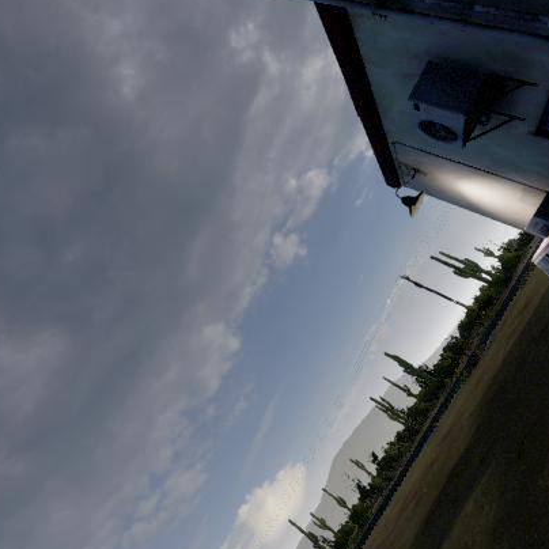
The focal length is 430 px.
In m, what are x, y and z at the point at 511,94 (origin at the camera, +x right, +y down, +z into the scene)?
(2.12, -1.63, 4.38)

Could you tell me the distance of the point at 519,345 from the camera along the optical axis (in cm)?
1725

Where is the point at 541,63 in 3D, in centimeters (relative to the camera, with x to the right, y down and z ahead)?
(205, -164, 379)

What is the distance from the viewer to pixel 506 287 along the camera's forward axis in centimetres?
3919

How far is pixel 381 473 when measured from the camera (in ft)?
248

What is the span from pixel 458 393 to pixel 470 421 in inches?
406

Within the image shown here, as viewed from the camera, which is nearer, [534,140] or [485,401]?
[534,140]

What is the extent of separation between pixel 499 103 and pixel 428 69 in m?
0.83

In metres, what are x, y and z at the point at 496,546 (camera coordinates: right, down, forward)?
(3.68, 4.62, 7.62)

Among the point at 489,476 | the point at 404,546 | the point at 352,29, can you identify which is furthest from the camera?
the point at 404,546

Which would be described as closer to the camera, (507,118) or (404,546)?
(507,118)

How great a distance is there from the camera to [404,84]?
510 centimetres

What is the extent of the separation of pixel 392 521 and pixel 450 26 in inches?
1000

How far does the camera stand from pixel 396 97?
546 centimetres

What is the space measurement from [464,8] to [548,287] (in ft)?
60.5

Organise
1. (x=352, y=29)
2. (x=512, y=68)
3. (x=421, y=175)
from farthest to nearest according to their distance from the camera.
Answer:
(x=421, y=175), (x=352, y=29), (x=512, y=68)

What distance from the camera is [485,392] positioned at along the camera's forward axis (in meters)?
18.7

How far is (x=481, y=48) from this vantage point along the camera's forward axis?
155 inches

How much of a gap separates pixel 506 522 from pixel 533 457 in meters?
1.33

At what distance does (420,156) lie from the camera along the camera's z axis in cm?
697

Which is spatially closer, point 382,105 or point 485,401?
point 382,105

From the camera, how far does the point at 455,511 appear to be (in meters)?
11.7

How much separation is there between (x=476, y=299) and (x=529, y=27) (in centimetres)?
4234
